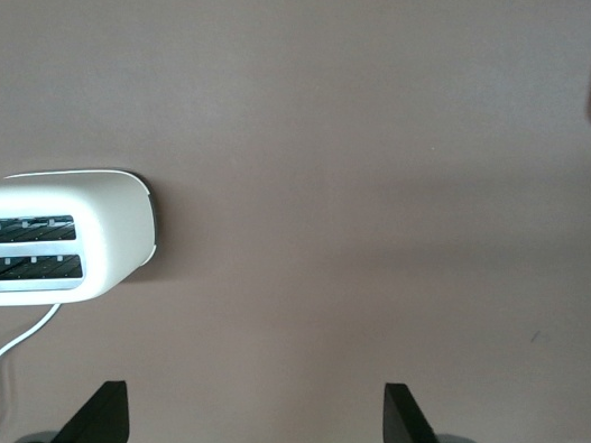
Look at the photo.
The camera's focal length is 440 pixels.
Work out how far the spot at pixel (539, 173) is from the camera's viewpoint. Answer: 58.3 centimeters.
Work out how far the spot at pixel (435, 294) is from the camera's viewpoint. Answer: 61.6 centimeters.
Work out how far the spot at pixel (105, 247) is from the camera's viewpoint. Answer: 44.8 centimeters.
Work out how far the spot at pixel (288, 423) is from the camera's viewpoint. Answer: 65.9 centimeters.
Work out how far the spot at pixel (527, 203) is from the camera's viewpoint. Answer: 59.1 centimeters.
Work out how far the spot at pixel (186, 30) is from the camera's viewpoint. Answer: 54.9 centimeters.
